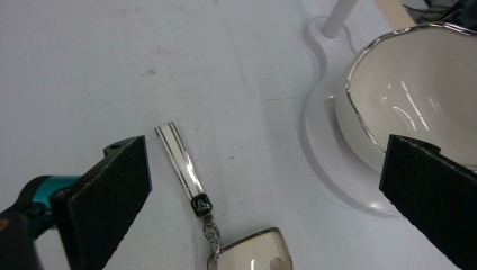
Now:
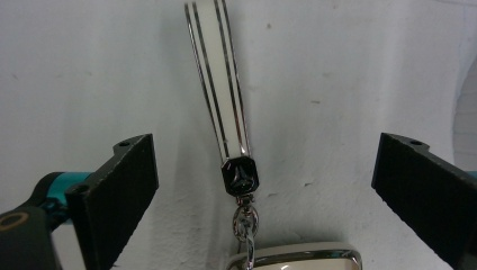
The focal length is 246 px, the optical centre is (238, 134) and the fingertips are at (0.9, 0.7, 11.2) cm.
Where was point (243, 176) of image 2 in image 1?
[203, 205]
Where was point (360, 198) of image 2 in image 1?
[272, 201]
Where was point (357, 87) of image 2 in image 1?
[250, 145]
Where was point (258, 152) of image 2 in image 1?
[208, 191]
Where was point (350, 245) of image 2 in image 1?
[274, 226]
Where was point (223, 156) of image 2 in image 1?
[189, 197]
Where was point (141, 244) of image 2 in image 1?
out of view
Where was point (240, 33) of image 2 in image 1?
[184, 135]
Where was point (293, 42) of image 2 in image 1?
[211, 133]
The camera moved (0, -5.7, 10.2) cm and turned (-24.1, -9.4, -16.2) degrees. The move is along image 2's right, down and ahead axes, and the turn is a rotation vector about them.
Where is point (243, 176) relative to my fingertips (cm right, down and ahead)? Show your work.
Same point in image 1: (203, 205)
Lens distortion: small
With the camera's turn undone = (203, 205) rotated by (24.1, 9.4, 16.2) degrees = (241, 94)
Parallax in y = 94 - 176 = -82 px
Pixels from centre = 94 - 134 = -40 px
Depth = (focal length * move down - pixels from centre * move ahead) / parallax = (246 * (-5.7) - (-40) * 10.2) / (-82) = (-1402.2 - (-408)) / (-82) = -994.2 / (-82) = 12.1 cm
Right of the camera = (x - centre x) * depth / focal length = (243 - 238) * 12.1 / 246 = 0.2 cm
Down from the camera = (y - centre y) * depth / focal length = (176 - 134) * 12.1 / 246 = 2.1 cm
From the fingertips = (right, down, depth) - fingertips = (0.2, 2.1, 12.1) - (0.9, 0.7, 11.2) = (-0.7, 1.4, 0.9) cm
Would closing now pinch that exact spot? maybe
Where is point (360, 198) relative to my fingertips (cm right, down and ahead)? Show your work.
Same point in image 1: (272, 201)
Lens distortion: small
With the camera's turn undone = (272, 201) rotated by (24.1, 9.4, 16.2) degrees = (307, 110)
Parallax in y = 110 - 198 = -88 px
Pixels from centre = 110 - 134 = -24 px
Depth = (focal length * move down - pixels from centre * move ahead) / parallax = (246 * (-5.7) - (-24) * 10.2) / (-88) = (-1402.2 - (-244.8)) / (-88) = -1157.4 / (-88) = 13.2 cm
Right of the camera = (x - centre x) * depth / focal length = (360 - 238) * 13.2 / 246 = 6.5 cm
Down from the camera = (y - centre y) * depth / focal length = (198 - 134) * 13.2 / 246 = 3.4 cm
From the fingertips = (right, down, depth) - fingertips = (6.5, 3.4, 13.2) - (0.9, 0.7, 11.2) = (5.6, 2.7, 2.0) cm
Would closing now pinch that exact spot? no
